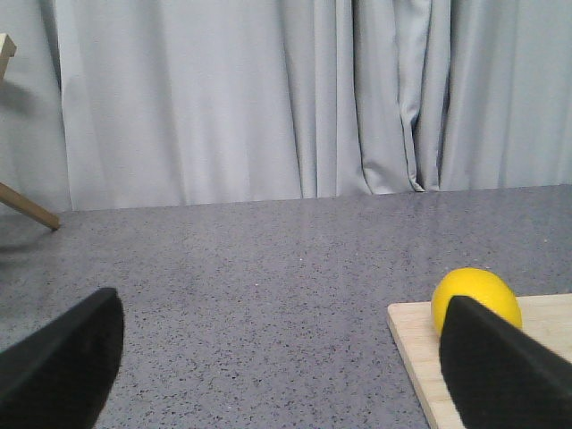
lens-to-spot at 69,373 distance (centimeters) = 8.7
measured depth of the spot at 323,403 (centimeters) = 34.5
viewer distance to the spot at 254,210 (centimeters) = 69.8
the spot at 40,30 z-depth (centimeters) = 62.3
the spot at 436,43 distance from viewpoint (centimeters) = 63.5
the spot at 197,78 depth (from camera) (centimeters) = 65.9
viewer distance to the spot at 131,35 (centimeters) = 62.1
